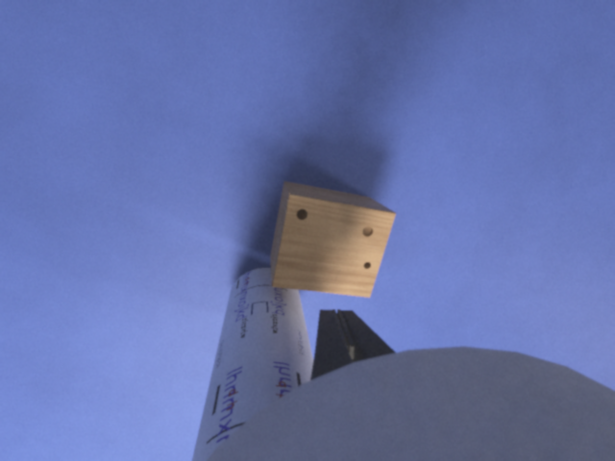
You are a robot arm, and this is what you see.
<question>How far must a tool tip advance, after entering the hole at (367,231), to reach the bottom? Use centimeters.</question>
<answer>0.3 cm</answer>
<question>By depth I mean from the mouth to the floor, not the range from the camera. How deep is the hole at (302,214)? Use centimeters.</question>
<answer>1.0 cm</answer>
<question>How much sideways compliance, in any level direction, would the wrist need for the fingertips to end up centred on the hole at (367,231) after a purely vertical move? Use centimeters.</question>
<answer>4.1 cm</answer>
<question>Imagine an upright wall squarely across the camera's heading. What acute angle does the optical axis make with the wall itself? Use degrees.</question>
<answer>20°</answer>
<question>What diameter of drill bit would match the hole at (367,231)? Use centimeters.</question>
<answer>0.6 cm</answer>
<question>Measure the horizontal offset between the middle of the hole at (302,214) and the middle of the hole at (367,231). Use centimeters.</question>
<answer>4.0 cm</answer>
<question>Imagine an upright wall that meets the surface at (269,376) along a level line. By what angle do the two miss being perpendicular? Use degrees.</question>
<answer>90°</answer>
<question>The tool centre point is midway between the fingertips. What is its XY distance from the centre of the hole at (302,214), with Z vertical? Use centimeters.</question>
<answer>4.5 cm</answer>
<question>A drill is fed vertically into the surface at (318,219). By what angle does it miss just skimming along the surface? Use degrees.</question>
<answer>90°</answer>
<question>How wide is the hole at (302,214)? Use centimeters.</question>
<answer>0.6 cm</answer>
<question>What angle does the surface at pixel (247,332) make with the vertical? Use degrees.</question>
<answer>0°</answer>
